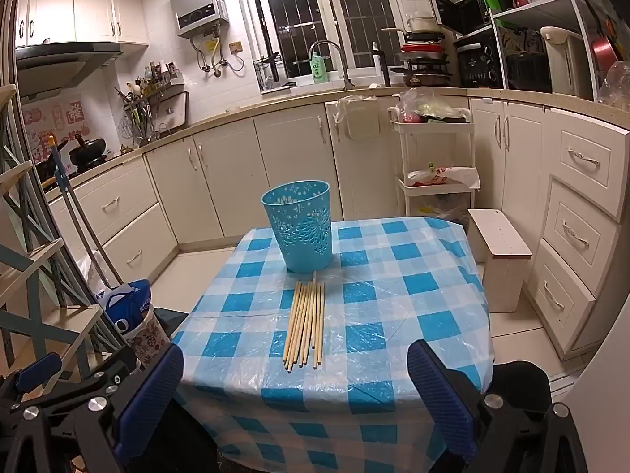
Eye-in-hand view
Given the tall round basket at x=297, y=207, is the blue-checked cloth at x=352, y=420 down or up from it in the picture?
Down
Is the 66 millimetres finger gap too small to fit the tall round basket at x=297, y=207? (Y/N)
Y
